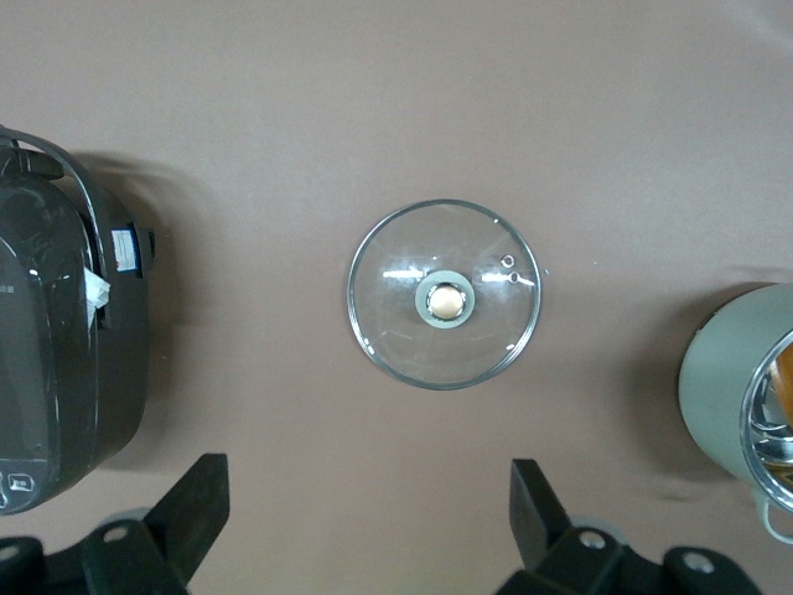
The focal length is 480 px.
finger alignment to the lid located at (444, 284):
6 cm to the right, 5 cm up
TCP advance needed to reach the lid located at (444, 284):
39 cm
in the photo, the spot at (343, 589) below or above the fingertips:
below
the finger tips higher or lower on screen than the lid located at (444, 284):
lower
